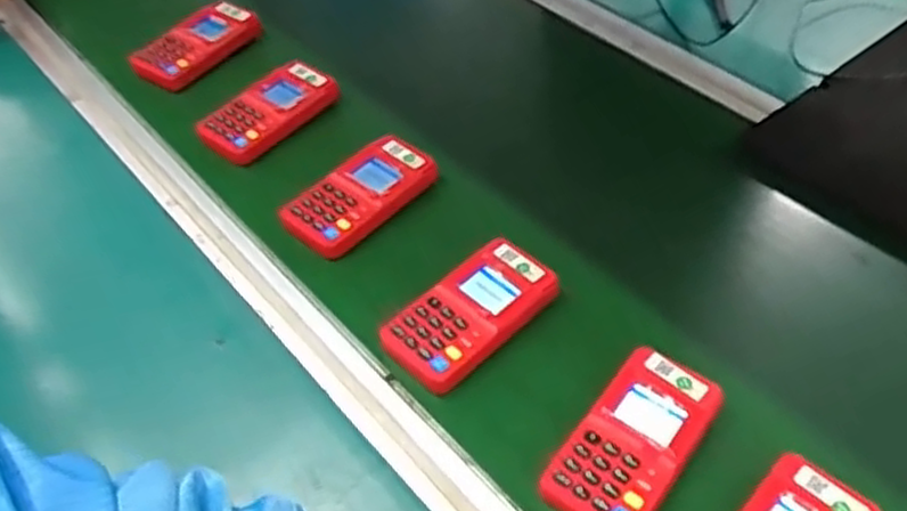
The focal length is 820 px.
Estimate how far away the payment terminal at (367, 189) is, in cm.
65.9
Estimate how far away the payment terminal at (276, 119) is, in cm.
74.3
